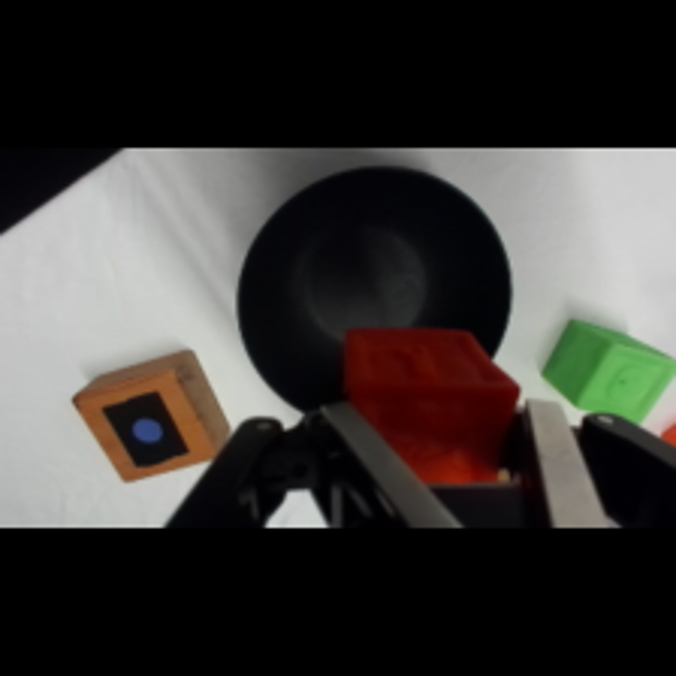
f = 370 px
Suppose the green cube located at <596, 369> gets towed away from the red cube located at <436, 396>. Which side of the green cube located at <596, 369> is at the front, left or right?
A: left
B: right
B
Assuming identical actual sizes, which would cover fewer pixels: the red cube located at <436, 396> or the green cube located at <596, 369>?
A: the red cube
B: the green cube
B
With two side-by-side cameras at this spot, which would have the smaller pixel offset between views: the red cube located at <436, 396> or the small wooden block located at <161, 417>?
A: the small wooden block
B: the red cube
A
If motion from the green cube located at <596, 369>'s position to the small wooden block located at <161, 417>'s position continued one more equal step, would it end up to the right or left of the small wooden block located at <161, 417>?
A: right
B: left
B
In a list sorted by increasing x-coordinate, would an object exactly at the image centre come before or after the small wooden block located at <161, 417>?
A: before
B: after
B
